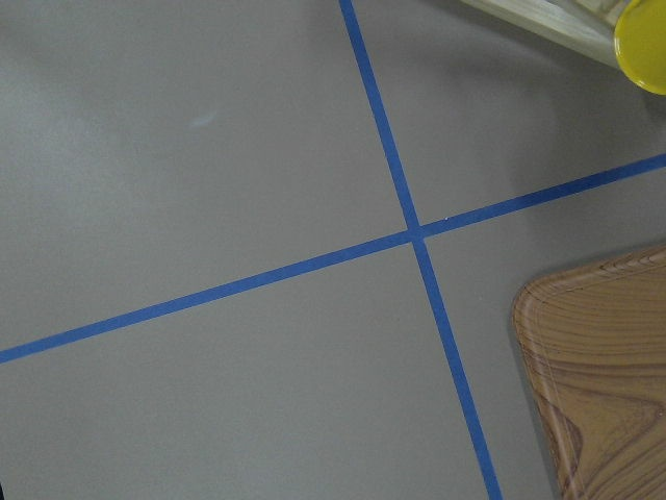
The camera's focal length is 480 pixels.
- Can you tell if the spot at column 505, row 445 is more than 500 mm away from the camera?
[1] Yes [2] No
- 2
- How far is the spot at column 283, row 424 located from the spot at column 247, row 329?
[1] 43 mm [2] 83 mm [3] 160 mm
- 2
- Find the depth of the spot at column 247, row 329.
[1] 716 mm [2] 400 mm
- 2
